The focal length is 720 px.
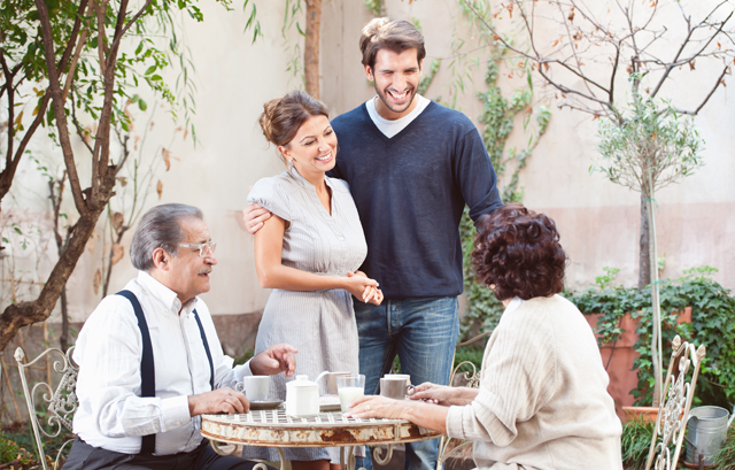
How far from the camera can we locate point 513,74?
6629 mm

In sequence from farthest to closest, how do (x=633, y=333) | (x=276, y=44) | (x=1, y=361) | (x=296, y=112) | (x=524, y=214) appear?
(x=276, y=44), (x=633, y=333), (x=1, y=361), (x=296, y=112), (x=524, y=214)

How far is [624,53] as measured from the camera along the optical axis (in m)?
6.02

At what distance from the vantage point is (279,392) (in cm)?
225

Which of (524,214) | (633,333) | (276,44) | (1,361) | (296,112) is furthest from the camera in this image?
(276,44)

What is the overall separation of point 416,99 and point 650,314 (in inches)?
129

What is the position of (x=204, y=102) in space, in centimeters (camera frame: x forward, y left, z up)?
(607, 137, 112)

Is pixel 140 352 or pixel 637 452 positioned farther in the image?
pixel 637 452

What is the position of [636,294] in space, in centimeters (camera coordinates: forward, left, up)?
(538, -202, -45)

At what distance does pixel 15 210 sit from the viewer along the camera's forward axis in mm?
4535

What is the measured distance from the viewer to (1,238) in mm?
4379

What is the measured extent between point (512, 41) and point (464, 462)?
380 cm

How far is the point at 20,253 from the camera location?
450cm

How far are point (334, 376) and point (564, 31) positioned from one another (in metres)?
5.11

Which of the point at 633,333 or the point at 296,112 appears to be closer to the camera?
the point at 296,112

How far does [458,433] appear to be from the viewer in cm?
169

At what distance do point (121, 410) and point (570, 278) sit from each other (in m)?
5.07

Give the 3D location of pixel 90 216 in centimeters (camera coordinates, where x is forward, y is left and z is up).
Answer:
(324, 125, 8)

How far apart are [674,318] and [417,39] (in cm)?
345

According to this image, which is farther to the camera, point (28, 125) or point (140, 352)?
point (28, 125)

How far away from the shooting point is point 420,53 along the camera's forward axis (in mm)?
2502

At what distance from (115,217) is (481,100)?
3521 millimetres

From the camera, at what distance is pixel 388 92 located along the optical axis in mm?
2488
